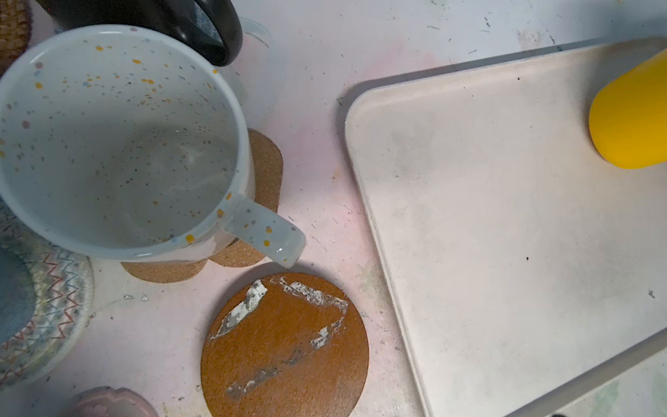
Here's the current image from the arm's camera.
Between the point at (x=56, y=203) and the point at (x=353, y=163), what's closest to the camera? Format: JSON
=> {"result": "point at (x=56, y=203)"}
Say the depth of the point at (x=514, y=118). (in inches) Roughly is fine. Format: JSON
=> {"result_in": 12}
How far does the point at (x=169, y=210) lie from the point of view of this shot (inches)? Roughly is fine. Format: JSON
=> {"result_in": 9}
